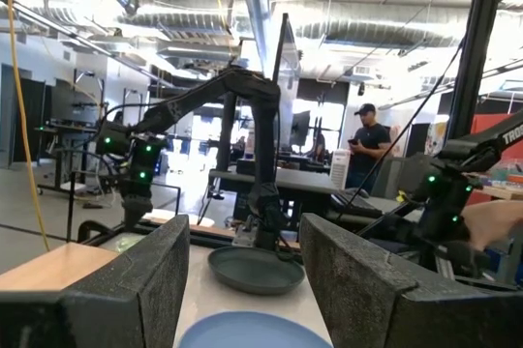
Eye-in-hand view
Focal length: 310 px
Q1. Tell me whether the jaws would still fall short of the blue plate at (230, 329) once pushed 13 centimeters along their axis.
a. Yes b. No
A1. a

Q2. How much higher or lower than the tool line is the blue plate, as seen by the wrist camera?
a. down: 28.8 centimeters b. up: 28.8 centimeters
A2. a

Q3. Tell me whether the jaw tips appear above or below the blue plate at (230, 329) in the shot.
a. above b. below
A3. a

